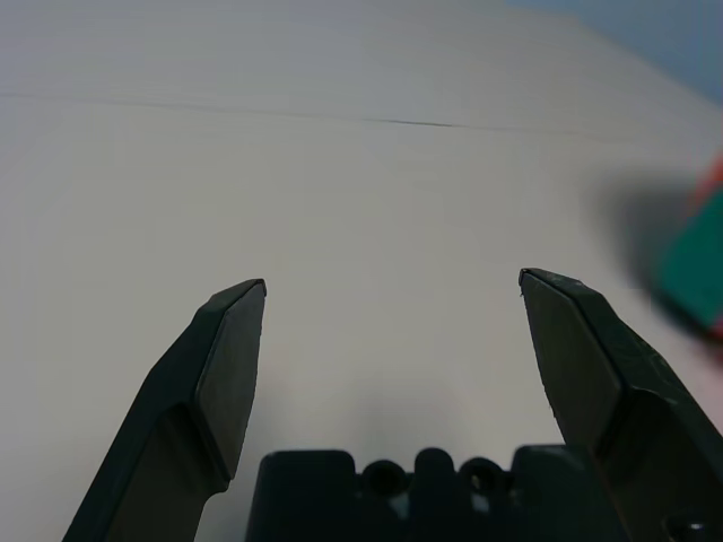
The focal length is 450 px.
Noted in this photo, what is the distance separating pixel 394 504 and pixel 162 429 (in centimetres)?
4.0

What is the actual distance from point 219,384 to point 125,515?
2.8cm

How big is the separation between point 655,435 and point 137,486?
8.1 centimetres

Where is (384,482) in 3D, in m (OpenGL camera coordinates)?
(0.003, -0.030, -0.064)

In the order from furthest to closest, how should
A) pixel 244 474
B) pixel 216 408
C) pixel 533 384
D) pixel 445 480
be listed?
pixel 533 384, pixel 244 474, pixel 216 408, pixel 445 480

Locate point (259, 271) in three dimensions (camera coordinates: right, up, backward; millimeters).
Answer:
(-60, 1, -256)

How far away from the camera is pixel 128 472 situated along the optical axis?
6.4 centimetres

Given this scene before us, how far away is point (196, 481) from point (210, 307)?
0.115 feet

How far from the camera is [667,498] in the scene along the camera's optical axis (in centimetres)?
6.7

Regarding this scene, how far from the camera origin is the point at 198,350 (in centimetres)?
8.5

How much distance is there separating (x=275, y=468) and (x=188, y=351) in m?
0.03

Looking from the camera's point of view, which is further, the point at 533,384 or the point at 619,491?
the point at 533,384

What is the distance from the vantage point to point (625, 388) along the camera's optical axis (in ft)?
0.24

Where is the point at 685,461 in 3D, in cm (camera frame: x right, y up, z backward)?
(4.7, -2.8, -6.5)

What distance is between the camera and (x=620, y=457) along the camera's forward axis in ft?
0.26

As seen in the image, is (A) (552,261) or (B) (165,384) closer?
(B) (165,384)

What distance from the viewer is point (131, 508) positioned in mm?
63

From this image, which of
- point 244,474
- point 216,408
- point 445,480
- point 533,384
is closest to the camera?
point 445,480

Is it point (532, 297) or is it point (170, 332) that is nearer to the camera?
point (532, 297)

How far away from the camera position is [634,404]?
2.92 inches

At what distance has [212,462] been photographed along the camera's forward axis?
0.08 m

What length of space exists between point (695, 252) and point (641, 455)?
0.28 m

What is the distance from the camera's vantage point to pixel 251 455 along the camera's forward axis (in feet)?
0.59
